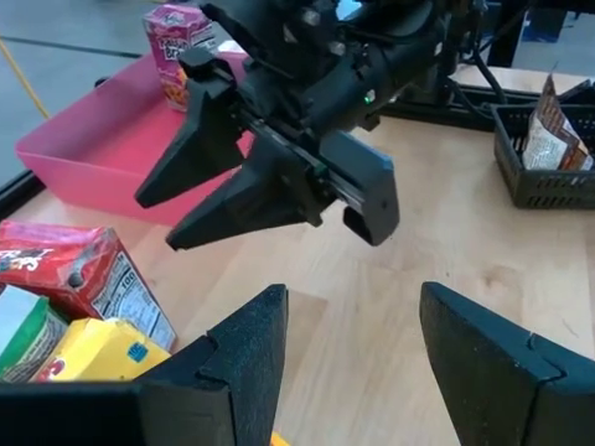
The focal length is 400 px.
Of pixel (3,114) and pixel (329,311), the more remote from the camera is pixel (3,114).
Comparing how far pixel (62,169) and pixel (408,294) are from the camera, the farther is pixel (62,169).
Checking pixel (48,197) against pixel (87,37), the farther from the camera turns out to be pixel (87,37).
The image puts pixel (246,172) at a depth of 0.204 meters.
